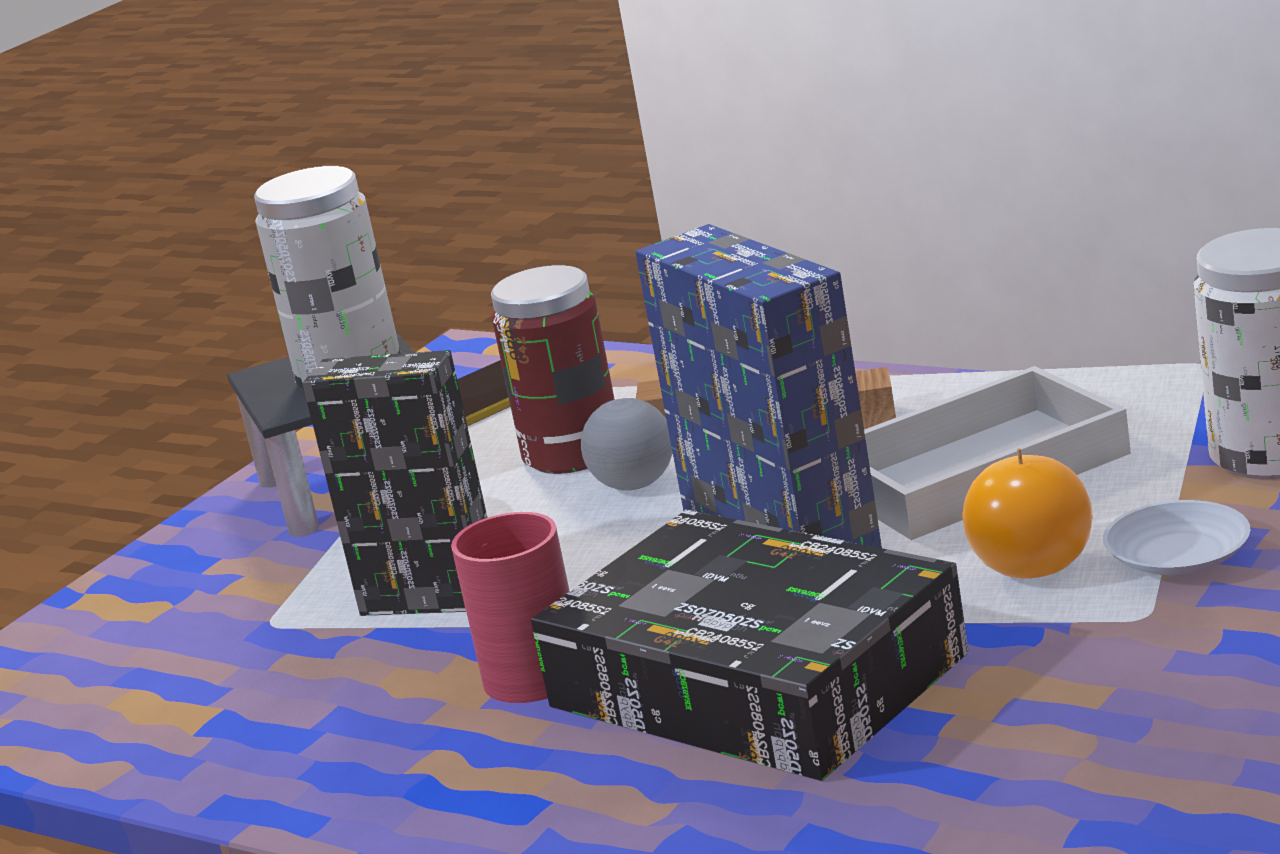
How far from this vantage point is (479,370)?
205.2cm

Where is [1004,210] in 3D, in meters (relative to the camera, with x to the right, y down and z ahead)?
(0.327, -0.194, 2.238)

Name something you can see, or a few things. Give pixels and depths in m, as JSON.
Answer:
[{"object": "ball", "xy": [626, 444], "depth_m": 1.766}, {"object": "jar", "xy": [324, 268], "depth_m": 1.782}]

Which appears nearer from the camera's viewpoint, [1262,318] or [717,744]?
[717,744]

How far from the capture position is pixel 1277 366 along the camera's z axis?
1608 mm

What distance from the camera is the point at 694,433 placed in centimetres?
168.8

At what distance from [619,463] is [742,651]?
36.3 cm

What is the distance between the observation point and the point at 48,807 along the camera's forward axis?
1542mm

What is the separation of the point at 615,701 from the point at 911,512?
0.893 ft

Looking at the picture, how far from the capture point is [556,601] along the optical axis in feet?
5.007

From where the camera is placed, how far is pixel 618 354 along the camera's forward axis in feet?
6.737

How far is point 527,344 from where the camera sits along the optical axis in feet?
5.931

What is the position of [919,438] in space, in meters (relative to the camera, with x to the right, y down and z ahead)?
(0.198, 0.008, 1.765)

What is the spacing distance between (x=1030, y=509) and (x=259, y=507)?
639 millimetres

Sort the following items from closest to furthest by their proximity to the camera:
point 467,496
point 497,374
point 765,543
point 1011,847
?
point 1011,847
point 765,543
point 467,496
point 497,374

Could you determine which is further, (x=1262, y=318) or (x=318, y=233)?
(x=318, y=233)

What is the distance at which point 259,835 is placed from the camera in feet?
4.786

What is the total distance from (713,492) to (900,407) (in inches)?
8.86
